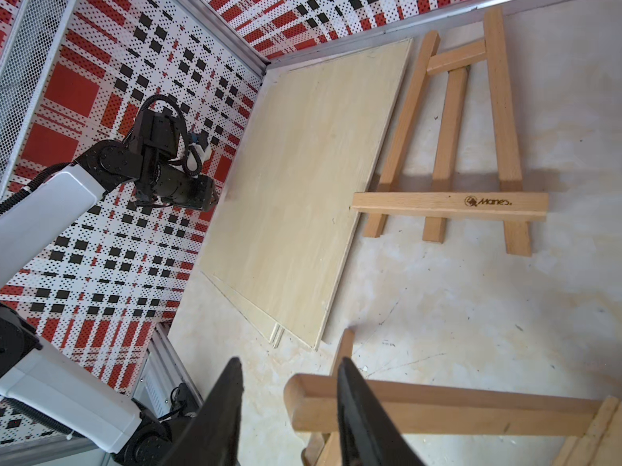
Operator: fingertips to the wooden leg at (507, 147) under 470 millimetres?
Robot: Yep.
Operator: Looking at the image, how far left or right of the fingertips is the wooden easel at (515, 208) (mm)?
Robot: 210 millimetres right.
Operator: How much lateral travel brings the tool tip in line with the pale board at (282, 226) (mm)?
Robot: 6 millimetres left.
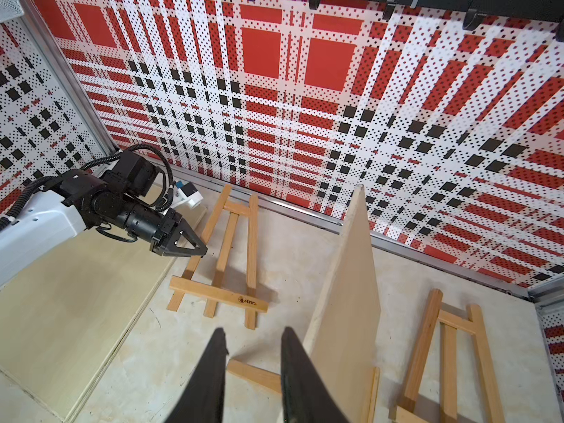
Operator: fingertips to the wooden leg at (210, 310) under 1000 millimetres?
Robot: Yep.
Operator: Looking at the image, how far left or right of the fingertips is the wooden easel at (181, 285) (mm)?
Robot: 138 millimetres left.
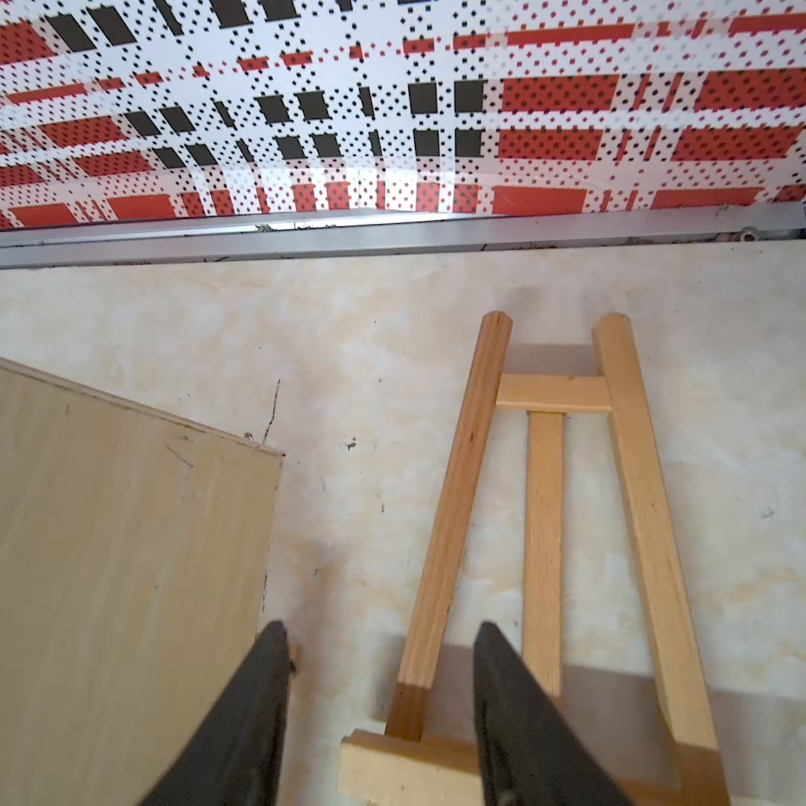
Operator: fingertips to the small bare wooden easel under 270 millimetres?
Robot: Yep.
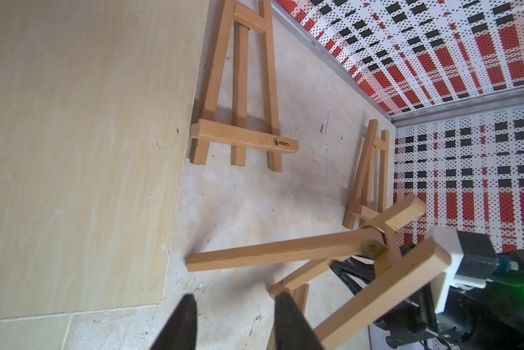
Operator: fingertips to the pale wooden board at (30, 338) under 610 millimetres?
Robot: Yep.
